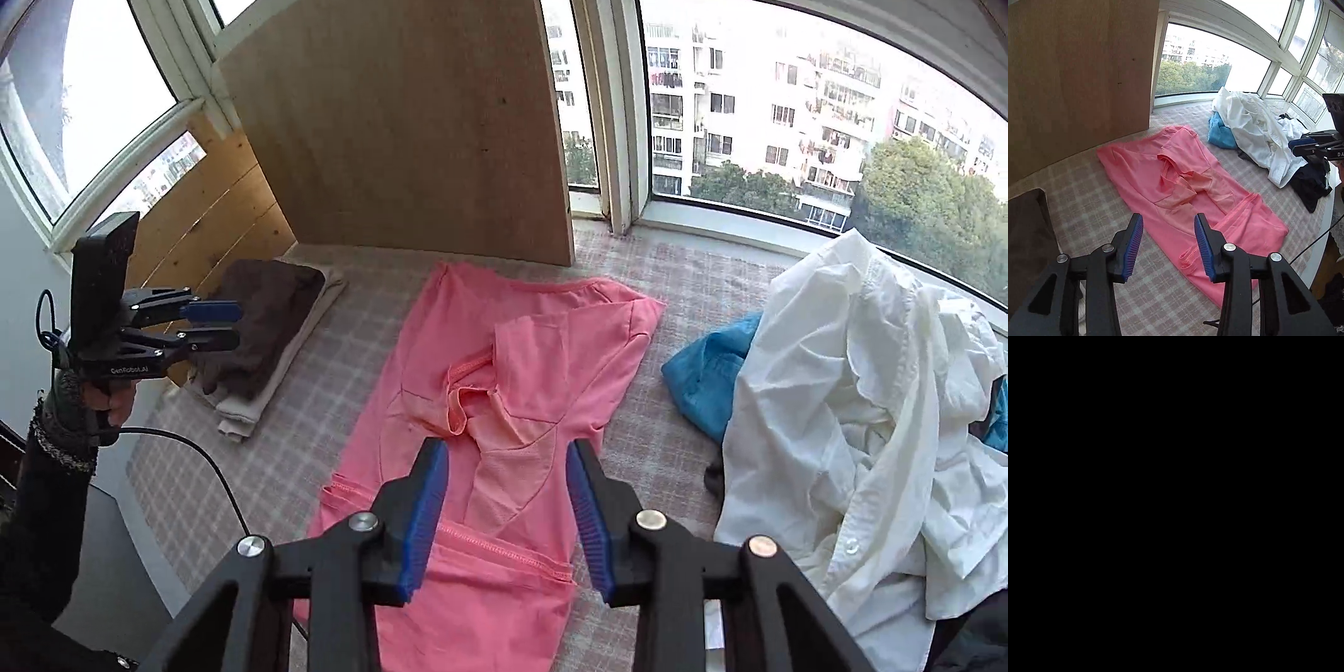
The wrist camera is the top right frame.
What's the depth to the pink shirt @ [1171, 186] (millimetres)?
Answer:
Around 349 mm
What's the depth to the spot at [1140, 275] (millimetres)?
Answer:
Around 230 mm
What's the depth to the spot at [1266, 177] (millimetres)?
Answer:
Around 455 mm
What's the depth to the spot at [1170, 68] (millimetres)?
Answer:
Around 487 mm
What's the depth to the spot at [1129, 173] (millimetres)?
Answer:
Around 346 mm
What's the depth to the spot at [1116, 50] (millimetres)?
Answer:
Around 249 mm
